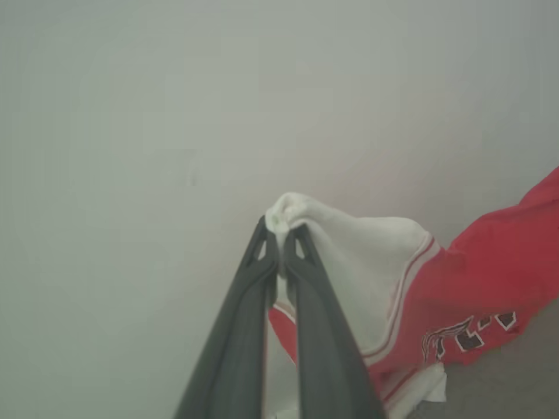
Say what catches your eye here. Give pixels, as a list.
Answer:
- garment (505,274)
- plain pale wall (97,116)

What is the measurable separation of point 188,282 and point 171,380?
0.564 ft

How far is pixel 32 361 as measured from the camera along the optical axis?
0.36m

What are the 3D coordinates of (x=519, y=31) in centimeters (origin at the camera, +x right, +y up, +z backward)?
(32.2, 24.1, -34.0)

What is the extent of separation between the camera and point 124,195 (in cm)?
32.1

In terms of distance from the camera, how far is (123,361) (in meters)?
0.39

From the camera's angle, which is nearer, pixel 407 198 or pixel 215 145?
pixel 215 145

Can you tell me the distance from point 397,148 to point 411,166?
0.04 m

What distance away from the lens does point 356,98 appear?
0.34 metres

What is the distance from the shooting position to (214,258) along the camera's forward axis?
359 mm

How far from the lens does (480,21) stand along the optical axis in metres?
0.34

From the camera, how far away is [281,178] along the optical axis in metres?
0.34

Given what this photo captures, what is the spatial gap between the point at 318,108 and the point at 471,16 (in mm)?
246

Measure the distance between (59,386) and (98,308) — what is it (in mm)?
145

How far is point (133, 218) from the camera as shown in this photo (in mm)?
324

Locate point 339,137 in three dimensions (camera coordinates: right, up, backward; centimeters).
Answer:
(7.4, 8.8, -34.1)

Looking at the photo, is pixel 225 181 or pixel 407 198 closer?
pixel 225 181
